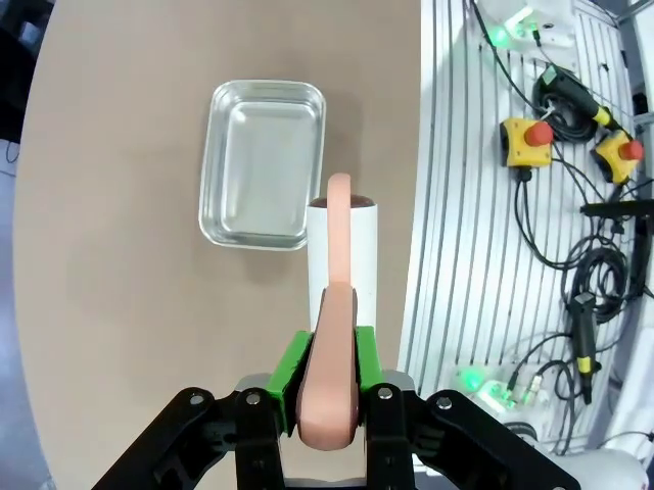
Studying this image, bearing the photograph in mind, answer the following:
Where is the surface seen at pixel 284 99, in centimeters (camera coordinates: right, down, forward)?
(-4.8, -17.9, 41.4)

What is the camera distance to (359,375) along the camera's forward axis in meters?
0.123

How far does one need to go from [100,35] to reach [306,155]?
37.4cm

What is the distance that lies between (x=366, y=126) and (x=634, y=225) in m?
0.636

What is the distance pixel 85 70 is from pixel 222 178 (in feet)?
0.977

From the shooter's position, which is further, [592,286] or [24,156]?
[592,286]

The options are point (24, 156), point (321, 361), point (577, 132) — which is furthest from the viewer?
point (577, 132)

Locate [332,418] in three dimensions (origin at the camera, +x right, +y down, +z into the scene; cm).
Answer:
(0.2, 5.0, 10.4)

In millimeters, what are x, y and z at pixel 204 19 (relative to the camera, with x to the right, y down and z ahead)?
(-163, -313, 418)

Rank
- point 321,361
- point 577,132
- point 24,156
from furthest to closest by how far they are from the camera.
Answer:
1. point 577,132
2. point 24,156
3. point 321,361

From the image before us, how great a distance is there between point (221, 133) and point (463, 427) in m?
0.382

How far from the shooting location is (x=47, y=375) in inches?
17.78

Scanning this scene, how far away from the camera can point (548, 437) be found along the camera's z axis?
627mm

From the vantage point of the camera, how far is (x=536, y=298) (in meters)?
0.608

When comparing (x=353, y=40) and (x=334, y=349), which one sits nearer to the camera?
(x=334, y=349)

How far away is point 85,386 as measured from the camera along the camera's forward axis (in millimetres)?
454

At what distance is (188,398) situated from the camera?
0.103 metres

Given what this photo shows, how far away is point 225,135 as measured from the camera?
39.6 cm

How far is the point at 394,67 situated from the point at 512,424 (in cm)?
55.3

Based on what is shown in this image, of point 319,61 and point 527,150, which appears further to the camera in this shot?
point 527,150

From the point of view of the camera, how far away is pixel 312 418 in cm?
10.5

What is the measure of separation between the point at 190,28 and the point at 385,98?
0.282 metres

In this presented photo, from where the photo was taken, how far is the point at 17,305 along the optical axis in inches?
17.38
